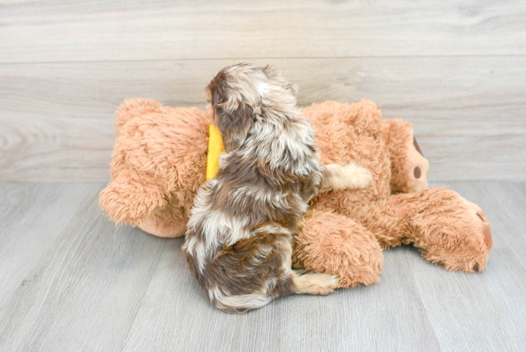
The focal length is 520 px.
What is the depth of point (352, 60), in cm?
73.3
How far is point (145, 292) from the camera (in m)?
0.628
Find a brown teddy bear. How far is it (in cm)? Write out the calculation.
Pixel: (330, 217)
Edges: (112, 155), (488, 222)
Size in the image = √((488 − 112)² + (222 − 155)²) = 382 px
True size ≈ 48.4 cm
Depth = focal length × true size ÷ size in the image = 520 × 48.4 ÷ 382 = 65.9 cm
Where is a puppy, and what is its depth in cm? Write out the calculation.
Pixel: (258, 193)
Edges: (245, 311), (269, 68)
Size in the image = √((269 − 245)² + (311 − 68)²) = 244 px
True size ≈ 27.0 cm
Depth = focal length × true size ÷ size in the image = 520 × 27.0 ÷ 244 = 57.5 cm
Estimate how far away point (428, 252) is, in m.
0.650
